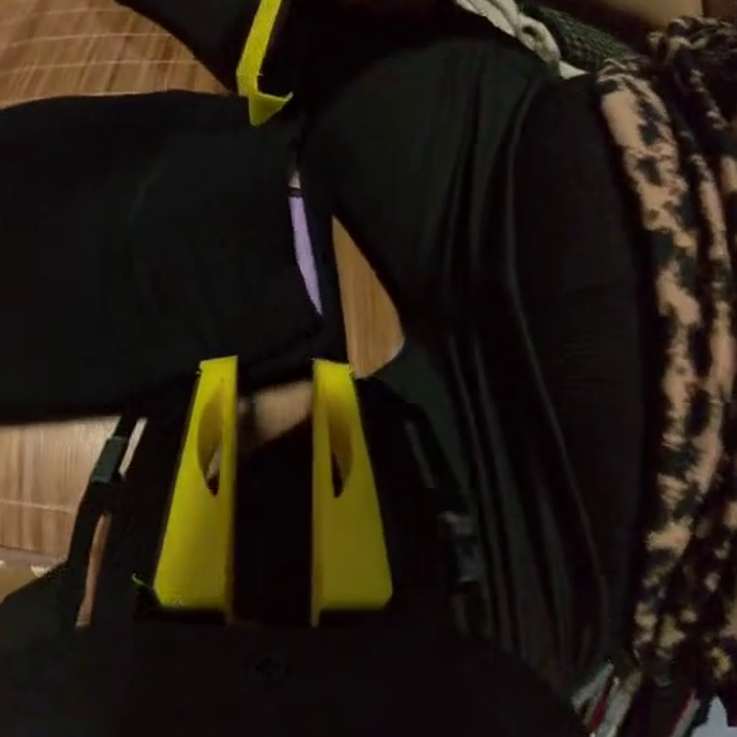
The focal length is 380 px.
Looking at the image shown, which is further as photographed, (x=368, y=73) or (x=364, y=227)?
(x=364, y=227)

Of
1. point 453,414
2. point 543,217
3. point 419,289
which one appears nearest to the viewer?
point 543,217

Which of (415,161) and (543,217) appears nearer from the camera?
(543,217)

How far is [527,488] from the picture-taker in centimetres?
21.0

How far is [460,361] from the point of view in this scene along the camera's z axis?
0.272 metres

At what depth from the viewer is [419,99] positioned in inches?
11.06

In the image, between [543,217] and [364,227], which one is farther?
[364,227]

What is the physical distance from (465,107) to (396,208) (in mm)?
107

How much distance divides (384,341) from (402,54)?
273mm

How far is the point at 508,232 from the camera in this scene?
0.754ft

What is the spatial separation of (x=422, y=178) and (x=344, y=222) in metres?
0.114

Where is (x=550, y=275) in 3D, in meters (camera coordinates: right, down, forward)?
(0.105, -0.051, 0.205)

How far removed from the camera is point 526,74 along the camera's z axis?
25.1cm

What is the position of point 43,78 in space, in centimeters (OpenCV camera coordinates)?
(-38.0, -38.5, 27.5)

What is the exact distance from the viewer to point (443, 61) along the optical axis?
26.8 cm

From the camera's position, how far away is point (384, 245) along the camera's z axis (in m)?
0.356

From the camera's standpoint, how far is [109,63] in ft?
1.030

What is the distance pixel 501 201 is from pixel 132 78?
447 mm

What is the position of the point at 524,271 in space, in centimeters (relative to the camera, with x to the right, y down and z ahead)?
(9.5, -5.6, 21.8)

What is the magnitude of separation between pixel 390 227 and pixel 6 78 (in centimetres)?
54.5

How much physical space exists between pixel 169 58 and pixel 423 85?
1.127 feet

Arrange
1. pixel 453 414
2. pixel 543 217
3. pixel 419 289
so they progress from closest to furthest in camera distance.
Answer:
1. pixel 543 217
2. pixel 453 414
3. pixel 419 289

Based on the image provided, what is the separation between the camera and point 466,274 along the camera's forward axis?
10.66 inches
